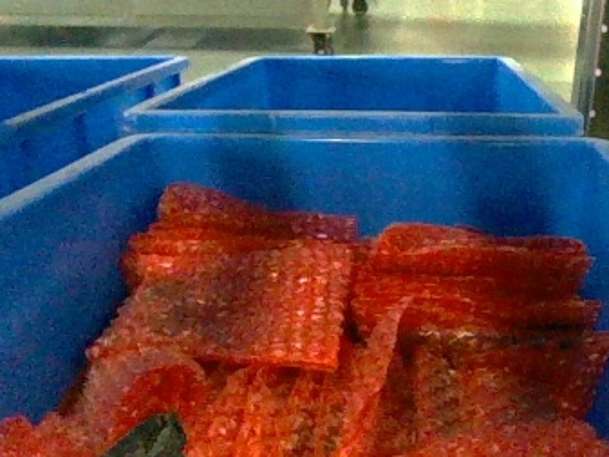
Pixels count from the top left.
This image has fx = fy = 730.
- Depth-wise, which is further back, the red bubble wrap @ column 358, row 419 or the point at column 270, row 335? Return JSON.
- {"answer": "point at column 270, row 335"}
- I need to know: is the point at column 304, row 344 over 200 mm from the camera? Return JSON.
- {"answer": true}
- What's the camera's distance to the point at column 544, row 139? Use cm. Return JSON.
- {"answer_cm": 51.0}
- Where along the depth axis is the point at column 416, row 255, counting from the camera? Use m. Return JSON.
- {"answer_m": 0.432}
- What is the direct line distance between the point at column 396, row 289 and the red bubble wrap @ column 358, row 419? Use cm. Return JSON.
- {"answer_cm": 13.3}
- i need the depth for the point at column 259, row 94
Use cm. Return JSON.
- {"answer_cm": 94.6}
